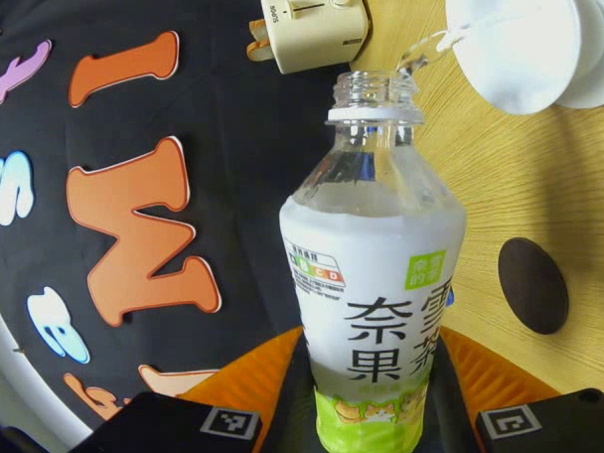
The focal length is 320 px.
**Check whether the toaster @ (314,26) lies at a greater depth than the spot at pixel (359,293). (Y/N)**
Y

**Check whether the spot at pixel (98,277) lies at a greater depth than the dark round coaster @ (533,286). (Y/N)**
Y

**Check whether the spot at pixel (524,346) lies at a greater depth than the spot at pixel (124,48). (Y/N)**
N

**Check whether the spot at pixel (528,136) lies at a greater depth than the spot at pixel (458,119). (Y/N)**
N

